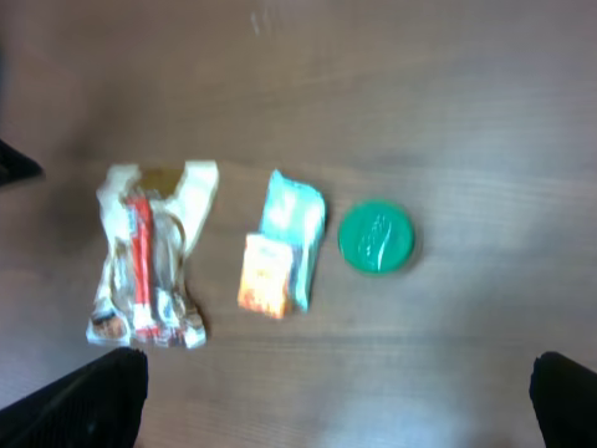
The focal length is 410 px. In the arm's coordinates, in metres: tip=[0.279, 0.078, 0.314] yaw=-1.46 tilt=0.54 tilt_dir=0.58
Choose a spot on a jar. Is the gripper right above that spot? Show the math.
Jar: at (376, 237)
Spot straight below the gripper: (427, 274)
Offset right in the image ≈ -0.037 m
Offset up in the image ≈ 0.035 m
Image right, in the arm's axes = (cos(yaw), sin(yaw)) = (cos(-1.46), sin(-1.46)) = (0.111, -0.994)
Image up, in the arm's axes = (-sin(yaw), cos(yaw)) = (0.994, 0.111)
Move = offset right × image right + offset up × image up = -0.037 × (0.111, -0.994) + 0.035 × (0.994, 0.111) = (0.031, 0.041) m
Target = tip + move = (0.279, 0.078) + (0.031, 0.041) = (0.310, 0.119) m
Distance to move = √(0.031² + 0.041²) = 0.051 m
Lined up (within 0.02 m)? 0.051 ≥ 0.02, so no
